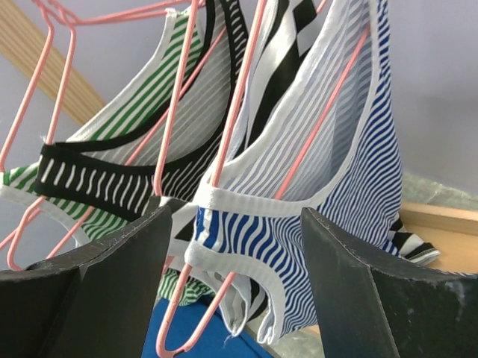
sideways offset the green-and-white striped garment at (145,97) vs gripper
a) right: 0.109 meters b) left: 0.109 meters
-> b) left: 0.109 meters
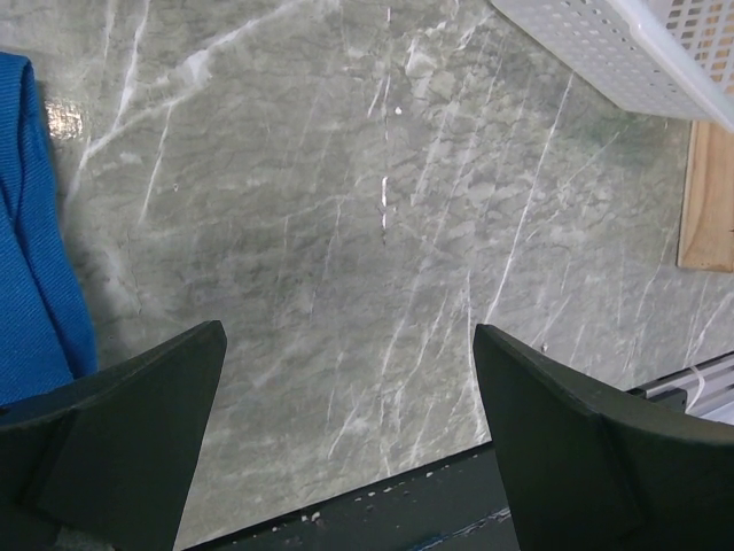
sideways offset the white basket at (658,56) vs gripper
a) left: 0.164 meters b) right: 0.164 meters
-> b) right: 0.164 meters
